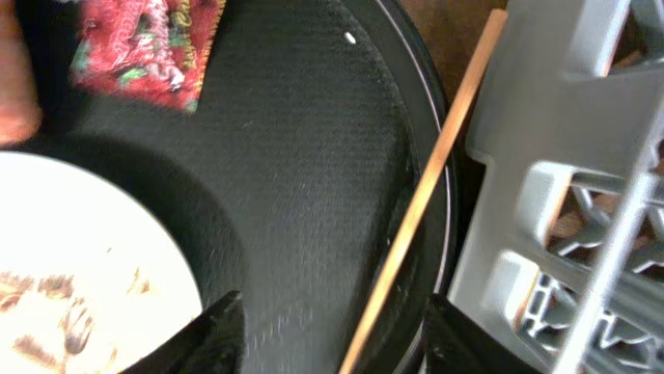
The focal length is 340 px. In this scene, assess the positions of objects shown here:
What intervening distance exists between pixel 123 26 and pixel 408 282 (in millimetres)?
202

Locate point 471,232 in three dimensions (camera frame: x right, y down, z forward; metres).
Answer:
(0.074, 0.024, 0.175)

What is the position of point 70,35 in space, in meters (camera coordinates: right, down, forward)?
(-0.135, -0.078, 0.173)

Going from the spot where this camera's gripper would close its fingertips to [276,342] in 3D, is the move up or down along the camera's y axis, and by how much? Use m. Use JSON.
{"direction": "down", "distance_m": 0.064}

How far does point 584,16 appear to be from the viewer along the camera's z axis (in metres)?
0.138

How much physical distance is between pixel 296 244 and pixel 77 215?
0.120 metres

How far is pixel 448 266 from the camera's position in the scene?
18.7 cm

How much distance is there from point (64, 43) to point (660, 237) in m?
0.361

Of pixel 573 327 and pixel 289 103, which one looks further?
pixel 289 103

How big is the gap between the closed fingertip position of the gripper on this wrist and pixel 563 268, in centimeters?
9.3

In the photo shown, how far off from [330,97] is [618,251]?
0.469 ft

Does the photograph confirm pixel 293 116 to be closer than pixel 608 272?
No

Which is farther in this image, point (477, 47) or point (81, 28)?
point (477, 47)

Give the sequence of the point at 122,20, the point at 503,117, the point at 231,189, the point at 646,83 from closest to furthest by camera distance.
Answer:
the point at 646,83 → the point at 122,20 → the point at 503,117 → the point at 231,189

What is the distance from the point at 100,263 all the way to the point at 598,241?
279 millimetres

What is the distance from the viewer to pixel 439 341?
0.079 metres

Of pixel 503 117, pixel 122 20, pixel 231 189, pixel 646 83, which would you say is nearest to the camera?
pixel 646 83

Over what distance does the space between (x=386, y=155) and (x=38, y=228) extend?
19.5cm

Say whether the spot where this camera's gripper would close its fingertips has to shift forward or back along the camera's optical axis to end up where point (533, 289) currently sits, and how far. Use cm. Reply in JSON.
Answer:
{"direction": "forward", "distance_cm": 5.2}

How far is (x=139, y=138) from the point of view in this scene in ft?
0.607

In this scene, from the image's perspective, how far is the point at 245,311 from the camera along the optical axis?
208 millimetres

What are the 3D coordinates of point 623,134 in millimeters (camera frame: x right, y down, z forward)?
(98, -17, 112)

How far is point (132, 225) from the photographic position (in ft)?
0.587

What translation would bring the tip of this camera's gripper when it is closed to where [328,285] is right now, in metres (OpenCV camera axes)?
(0.000, 0.027, 0.114)

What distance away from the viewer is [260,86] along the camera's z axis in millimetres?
186

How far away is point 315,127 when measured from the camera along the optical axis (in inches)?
7.55

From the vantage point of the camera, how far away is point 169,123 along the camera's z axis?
0.607ft
